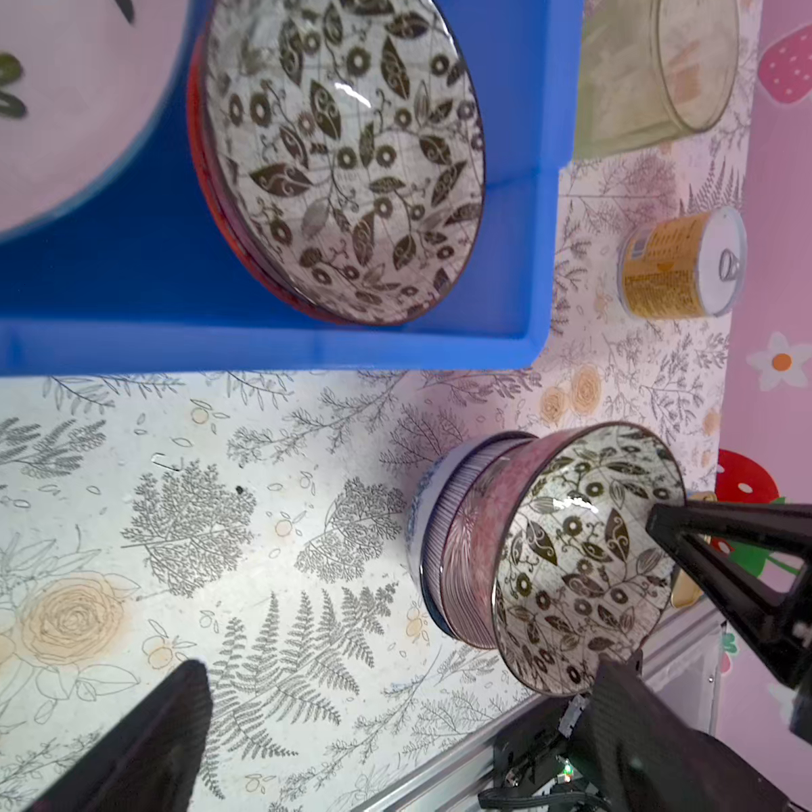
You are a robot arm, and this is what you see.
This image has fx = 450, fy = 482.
Moving the black-white bowl located at (x=582, y=555) away from the photo's centre by pushing: which side is the pusher on, left or right? Left.
Laying a cloth over one half of the frame, right or left, which half leaves the green tumbler uncovered? Left.
If I draw an arrow from the green tumbler to the gripper, does it point left or right? Left.
